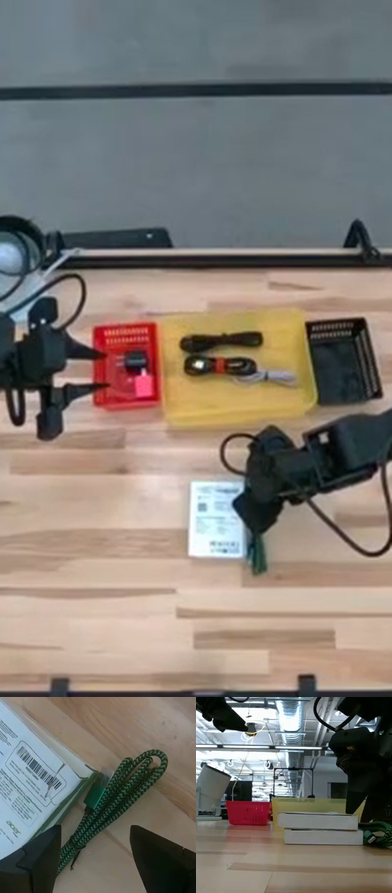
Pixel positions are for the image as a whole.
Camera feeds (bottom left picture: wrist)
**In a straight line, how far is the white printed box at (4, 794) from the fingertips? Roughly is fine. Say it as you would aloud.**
sixty-five millimetres

